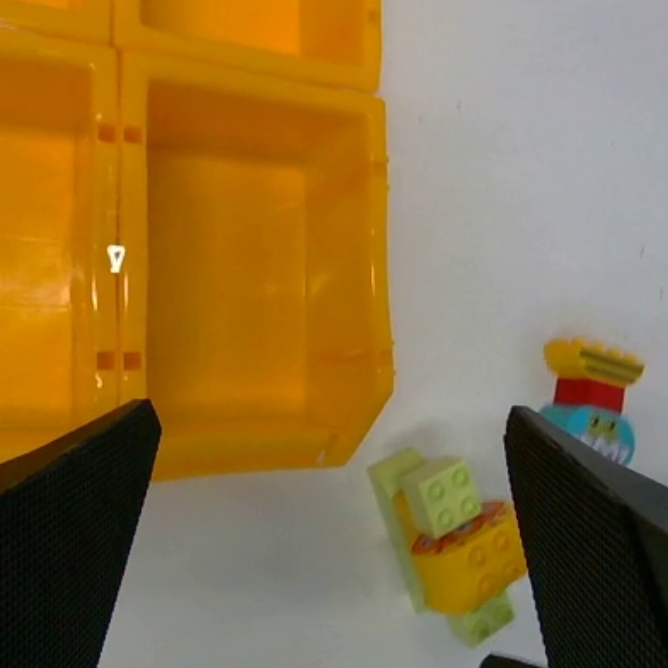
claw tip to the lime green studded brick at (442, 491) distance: 21 centimetres
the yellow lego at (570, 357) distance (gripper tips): 32 centimetres
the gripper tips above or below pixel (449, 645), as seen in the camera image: above
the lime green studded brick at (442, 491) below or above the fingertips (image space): below
